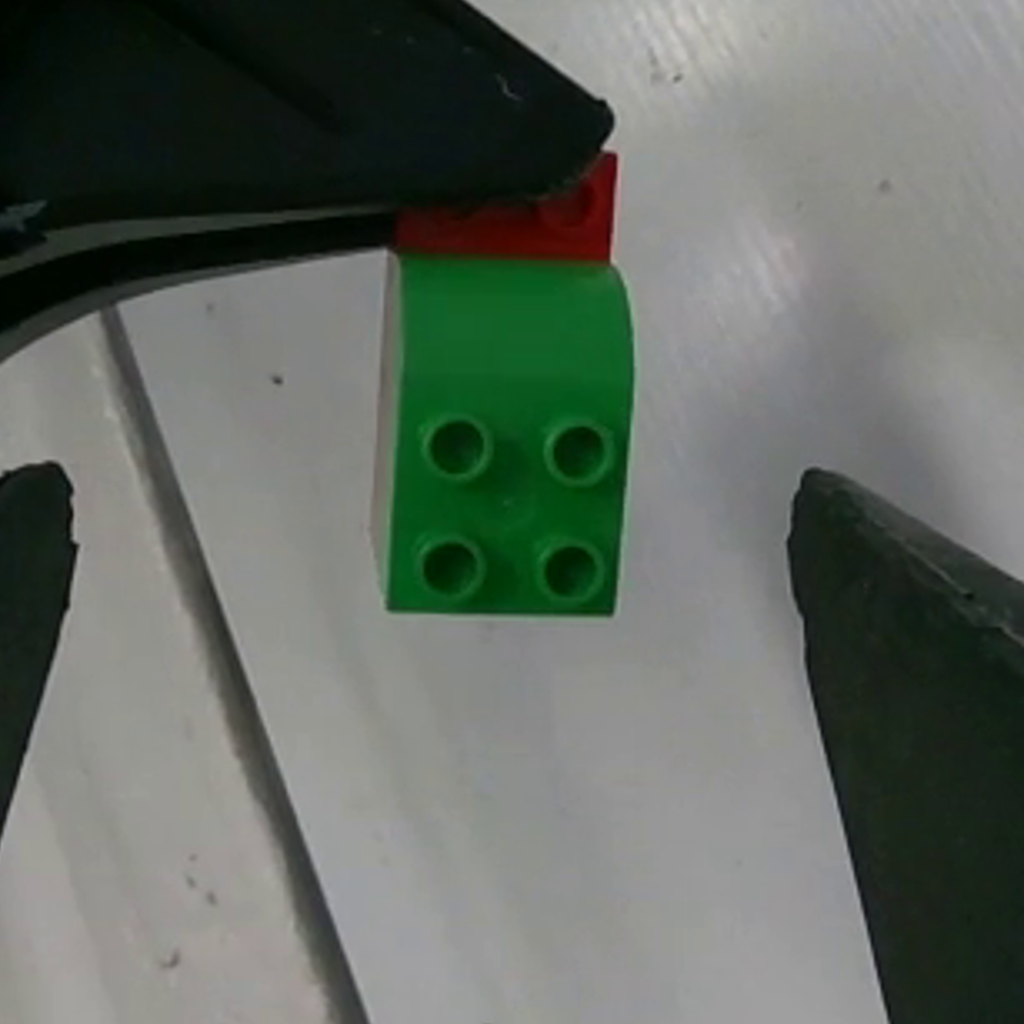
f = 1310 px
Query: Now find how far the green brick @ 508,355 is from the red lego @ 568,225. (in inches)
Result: That's roughly 1.0 in.
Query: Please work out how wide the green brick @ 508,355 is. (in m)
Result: My estimate is 0.032 m.
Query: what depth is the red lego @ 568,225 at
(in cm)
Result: Roughly 18.7 cm.
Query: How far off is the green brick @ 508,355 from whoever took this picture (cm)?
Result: 17.1 cm from the camera.
